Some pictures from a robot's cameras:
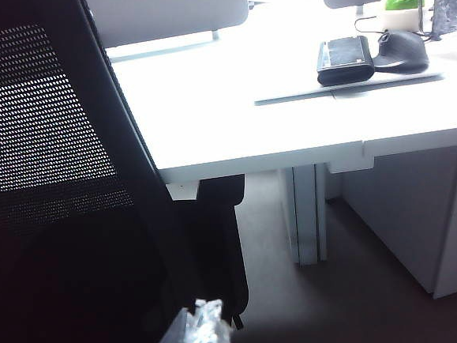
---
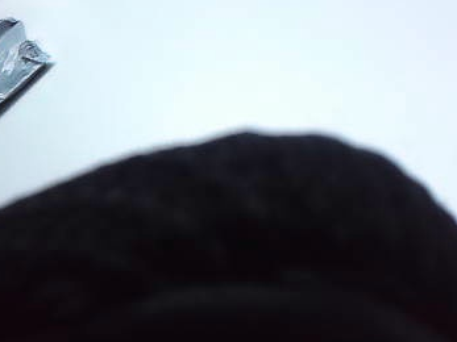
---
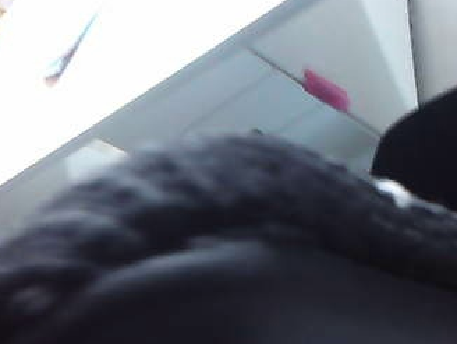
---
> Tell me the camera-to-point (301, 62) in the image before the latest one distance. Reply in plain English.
455 millimeters or so.
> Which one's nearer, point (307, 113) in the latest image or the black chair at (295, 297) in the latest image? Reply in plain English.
the black chair at (295, 297) in the latest image
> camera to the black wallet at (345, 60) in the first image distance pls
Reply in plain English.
Maybe 600 millimeters.
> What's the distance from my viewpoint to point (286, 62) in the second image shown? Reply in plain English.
Looks like 468 millimeters.
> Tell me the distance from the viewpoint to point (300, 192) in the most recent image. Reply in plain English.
Maybe 70 millimeters.
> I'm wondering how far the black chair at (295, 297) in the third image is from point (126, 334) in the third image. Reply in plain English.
About 19 millimeters apart.
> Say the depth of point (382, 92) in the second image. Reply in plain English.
386 millimeters from the camera.
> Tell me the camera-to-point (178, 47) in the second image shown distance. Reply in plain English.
Close to 594 millimeters.
